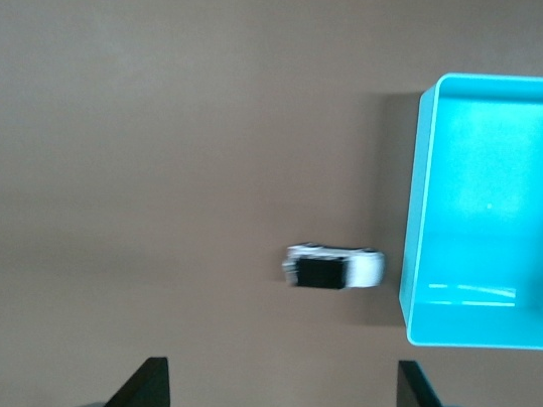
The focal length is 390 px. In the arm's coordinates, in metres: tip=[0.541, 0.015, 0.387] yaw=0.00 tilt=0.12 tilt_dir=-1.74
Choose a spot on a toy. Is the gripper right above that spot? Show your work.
Toy: at (333, 268)
Spot straight below the gripper: (307, 202)
Gap right in the image ≈ 0.035 m
Gap up in the image ≈ -0.078 m
Image right, in the arm's axes = (cos(yaw), sin(yaw)) = (cos(0.00), sin(0.00)) = (1.000, 0.000)
Image up, in the arm's axes = (-sin(yaw), cos(yaw)) = (0.000, 1.000)
Move = gap right · image right + gap up · image up = 0.035 · (1.000, 0.000) + (-0.078) · (0.000, 1.000) = (0.035, -0.078) m
Goal = tip + move = (0.541, 0.015) + (0.035, -0.078) = (0.576, -0.063) m
Distance to move = √(0.035² + (-0.078)²) = 0.085 m
Lined up (within 0.02 m)? 0.085 ≥ 0.02, so no
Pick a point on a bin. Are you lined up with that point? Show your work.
Bin: at (419, 215)
Spot straight below the gripper: (307, 202)
Gap right in the image ≈ 0.133 m
Gap up in the image ≈ 0.001 m
Image right, in the arm's axes = (cos(yaw), sin(yaw)) = (cos(0.00), sin(0.00)) = (1.000, 0.000)
Image up, in the arm's axes = (-sin(yaw), cos(yaw)) = (0.000, 1.000)
Move = gap right · image right + gap up · image up = 0.133 · (1.000, 0.000) + 0.001 · (0.000, 1.000) = (0.133, 0.001) m
Goal = tip + move = (0.541, 0.015) + (0.133, 0.001) = (0.674, 0.016) m
Distance to move = √(0.133² + 0.001²) = 0.133 m
Lined up (within 0.02 m)? 0.133 ≥ 0.02, so no
